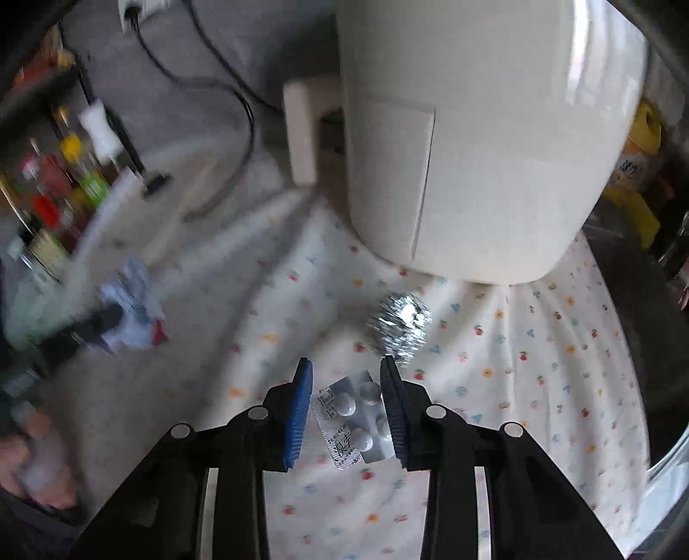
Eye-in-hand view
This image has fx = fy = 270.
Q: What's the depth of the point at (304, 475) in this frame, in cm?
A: 14
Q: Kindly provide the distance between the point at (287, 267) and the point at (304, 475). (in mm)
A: 159
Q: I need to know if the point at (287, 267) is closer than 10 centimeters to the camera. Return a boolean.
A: False
